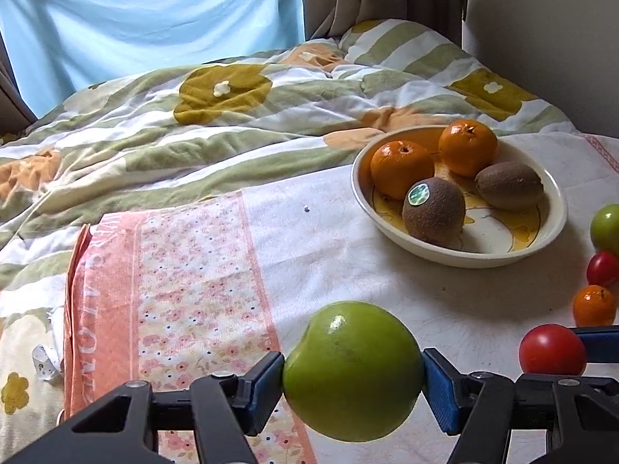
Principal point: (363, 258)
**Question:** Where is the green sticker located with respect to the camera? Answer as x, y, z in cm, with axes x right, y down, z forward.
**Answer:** (5.3, -6.2, 31.1)

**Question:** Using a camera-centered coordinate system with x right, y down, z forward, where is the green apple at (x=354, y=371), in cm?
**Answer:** (0.0, 3.2, 12.1)

